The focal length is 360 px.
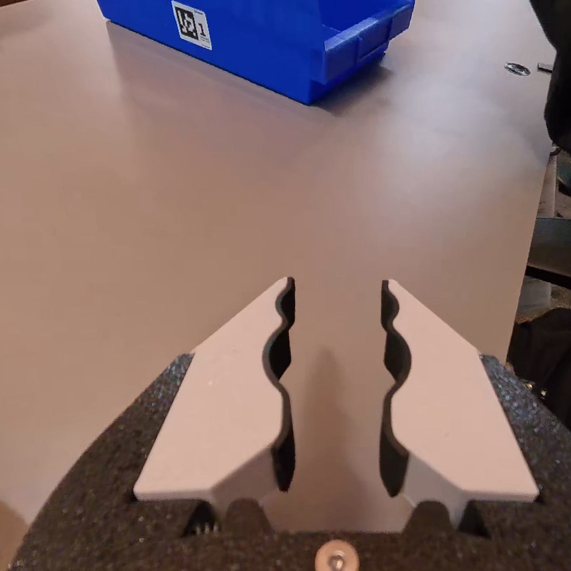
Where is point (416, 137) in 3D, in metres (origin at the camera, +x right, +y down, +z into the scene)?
(0.131, -0.140, 0.343)

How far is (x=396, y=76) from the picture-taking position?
16.73 inches

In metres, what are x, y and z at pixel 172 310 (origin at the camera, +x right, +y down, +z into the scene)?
(-0.061, 0.016, 0.215)

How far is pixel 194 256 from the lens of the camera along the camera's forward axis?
242 millimetres

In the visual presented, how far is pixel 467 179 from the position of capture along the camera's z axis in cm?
30.3

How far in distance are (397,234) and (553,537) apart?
9.01 inches

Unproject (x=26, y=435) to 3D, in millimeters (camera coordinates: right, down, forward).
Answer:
(-111, 68, 172)

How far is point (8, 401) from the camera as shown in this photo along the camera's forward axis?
7.17 inches

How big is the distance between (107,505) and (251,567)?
3.0cm

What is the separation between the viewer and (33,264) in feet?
0.774

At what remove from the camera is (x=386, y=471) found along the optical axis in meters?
0.072

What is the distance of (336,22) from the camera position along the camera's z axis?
1.581 feet

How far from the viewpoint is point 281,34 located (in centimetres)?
33.2

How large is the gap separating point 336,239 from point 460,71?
1.167 feet

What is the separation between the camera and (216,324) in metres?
0.208
